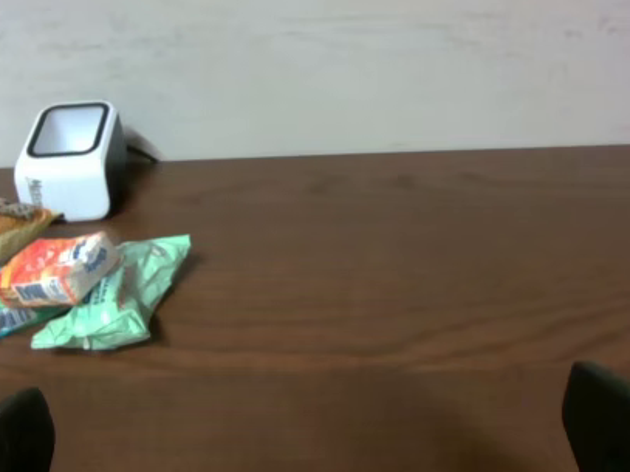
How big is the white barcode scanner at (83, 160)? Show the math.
Physical span ≈ 10.3 cm
Edge pixels: (17, 160), (126, 160)
Apparent span = 126 − 17 = 109 px
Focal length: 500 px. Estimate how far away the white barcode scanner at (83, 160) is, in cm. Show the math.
Depth = focal length × physical span / apparent span = 500 × 10.3 / 109 = 47.2 cm
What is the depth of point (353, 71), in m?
0.555
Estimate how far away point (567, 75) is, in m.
0.550
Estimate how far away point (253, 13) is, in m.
0.525
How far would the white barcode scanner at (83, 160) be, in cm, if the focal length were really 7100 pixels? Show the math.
Depth = focal length × physical span / apparent span = 7100 × 10.3 / 109 = 670.9 cm
